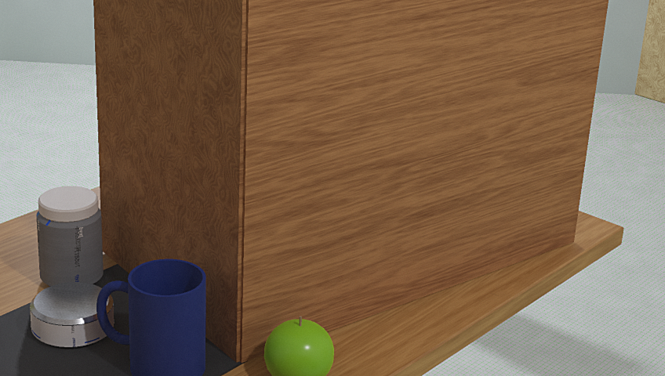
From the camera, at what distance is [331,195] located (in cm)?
129.3

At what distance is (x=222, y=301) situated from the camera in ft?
4.254

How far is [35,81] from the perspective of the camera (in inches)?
148.49

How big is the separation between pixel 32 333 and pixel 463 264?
1.592 feet

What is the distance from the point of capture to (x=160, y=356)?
124.0 centimetres

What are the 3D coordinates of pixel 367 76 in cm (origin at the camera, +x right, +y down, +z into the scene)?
(3.4, -11.0, 126.3)

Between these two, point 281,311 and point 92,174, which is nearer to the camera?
point 281,311

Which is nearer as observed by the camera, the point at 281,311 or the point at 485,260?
the point at 281,311

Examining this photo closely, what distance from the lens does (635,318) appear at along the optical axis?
269.2 centimetres

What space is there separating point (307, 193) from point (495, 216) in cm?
29.0

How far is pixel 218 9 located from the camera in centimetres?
117.6

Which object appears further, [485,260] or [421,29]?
[485,260]

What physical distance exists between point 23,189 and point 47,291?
6.006 ft

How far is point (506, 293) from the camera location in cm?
146.2

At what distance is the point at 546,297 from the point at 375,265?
1452 millimetres

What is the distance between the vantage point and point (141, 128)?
53.21 inches

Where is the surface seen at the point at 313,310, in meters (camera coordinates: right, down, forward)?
(-0.020, 0.128, 1.339)
